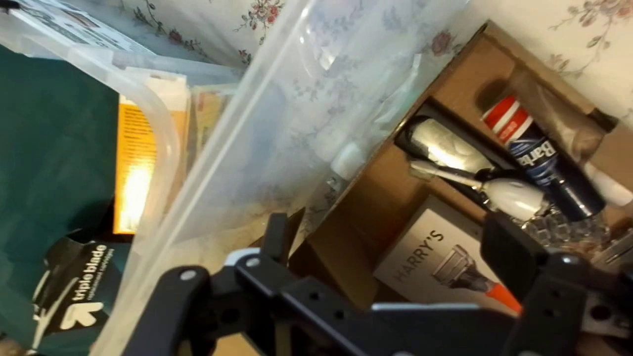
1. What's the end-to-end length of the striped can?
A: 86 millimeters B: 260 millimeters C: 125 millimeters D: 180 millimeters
C
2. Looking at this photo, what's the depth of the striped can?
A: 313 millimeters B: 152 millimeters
A
